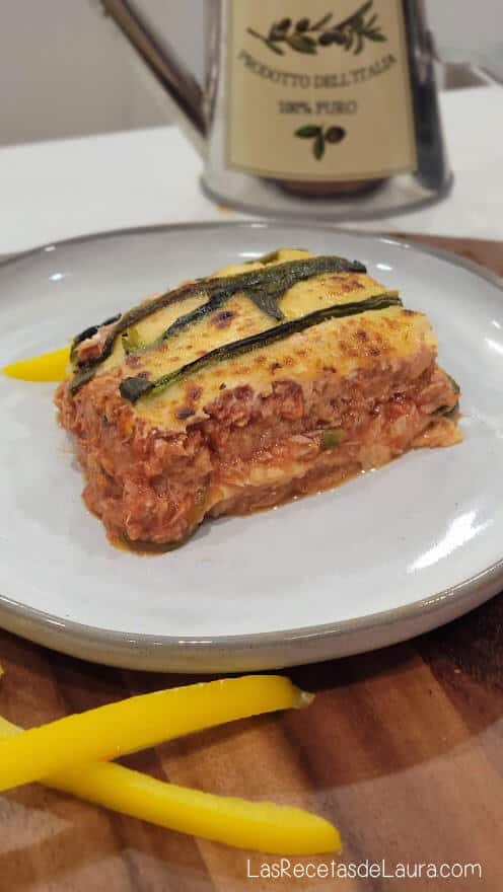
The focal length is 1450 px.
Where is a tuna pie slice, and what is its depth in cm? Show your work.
Position in the image: (250, 394)
Opposite edges: (77, 443), (433, 340)
Span in the image = sqrt((433 - 77)^2 + (443 - 340)^2) = 371 px
Real span: about 11.8 cm
Depth = focal length * real span / span in the image = 1450 * 11.8 / 371 = 46.1 cm
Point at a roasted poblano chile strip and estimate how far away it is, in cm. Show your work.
Position in the image: (223, 293)
Opposite edges: (73, 344), (357, 261)
Span in the image = sqrt((357 - 73)^2 + (344 - 261)^2) = 296 px
Real span: about 9.9 cm
Depth = focal length * real span / span in the image = 1450 * 9.9 / 296 = 48.5 cm
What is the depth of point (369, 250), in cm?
56.2
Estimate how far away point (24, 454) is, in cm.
47.5
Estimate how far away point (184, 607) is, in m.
0.416
